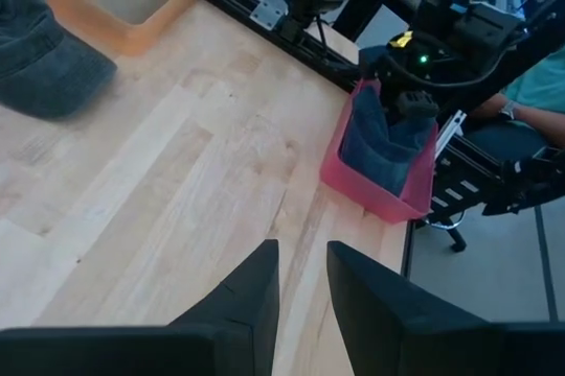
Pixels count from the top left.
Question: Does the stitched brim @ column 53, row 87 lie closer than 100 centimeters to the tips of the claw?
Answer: yes

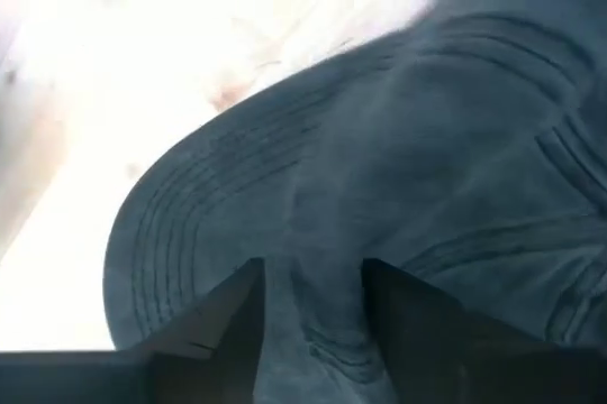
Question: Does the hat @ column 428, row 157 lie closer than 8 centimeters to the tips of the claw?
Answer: yes

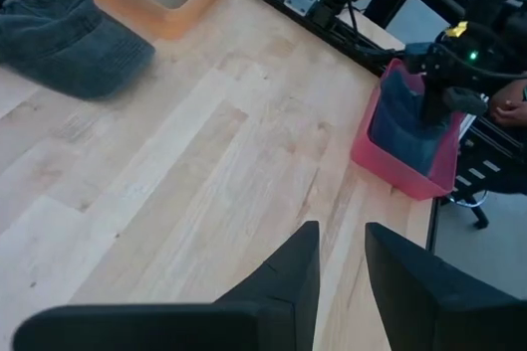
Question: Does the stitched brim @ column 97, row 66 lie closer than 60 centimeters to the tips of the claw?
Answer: yes

